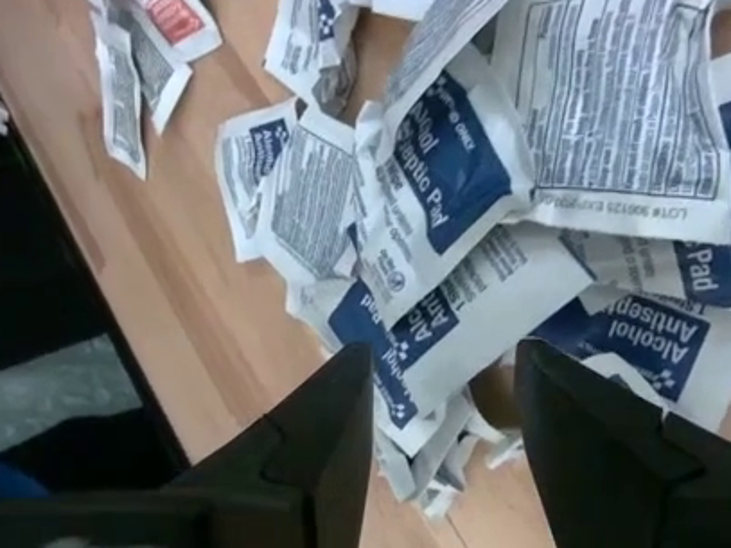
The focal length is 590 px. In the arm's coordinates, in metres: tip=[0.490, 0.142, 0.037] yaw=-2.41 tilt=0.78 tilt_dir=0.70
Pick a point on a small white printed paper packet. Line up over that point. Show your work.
Small white printed paper packet: at (114, 44)
Spot straight below the gripper: (500, 351)
Error right in the picture ≈ -0.190 m
Error up in the picture ≈ 0.063 m
Picture right, in the arm's axes = (cos(yaw), sin(yaw)) = (cos(-2.41), sin(-2.41)) = (-0.744, -0.668)
Picture up, in the arm's axes = (-sin(yaw), cos(yaw)) = (0.668, -0.744)
Move = error right × picture right + error up × picture up = -0.190 × (-0.744, -0.668) + 0.063 × (0.668, -0.744) = (0.183, 0.080) m
New position = tip + move = (0.490, 0.142) + (0.183, 0.080) = (0.673, 0.222) m
Distance to move = √(0.183² + 0.080²) = 0.200 m
Already lined up (within 0.02 m)? 0.200 ≥ 0.02, so no
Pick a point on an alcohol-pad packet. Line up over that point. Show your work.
Alcohol-pad packet: at (602, 53)
Spot straight below the gripper: (500, 351)
Error right in the picture ≈ 0.014 m
Error up in the picture ≈ 0.056 m
Picture right, in the arm's axes = (cos(yaw), sin(yaw)) = (cos(-2.41), sin(-2.41)) = (-0.744, -0.668)
Picture up, in the arm's axes = (-sin(yaw), cos(yaw)) = (0.668, -0.744)
Move = error right × picture right + error up × picture up = 0.014 × (-0.744, -0.668) + 0.056 × (0.668, -0.744) = (0.027, -0.051) m
New position = tip + move = (0.490, 0.142) + (0.027, -0.051) = (0.517, 0.091) m
Distance to move = √(0.027² + (-0.051)²) = 0.058 m
Already lined up (within 0.02 m)? 0.058 ≥ 0.02, so no
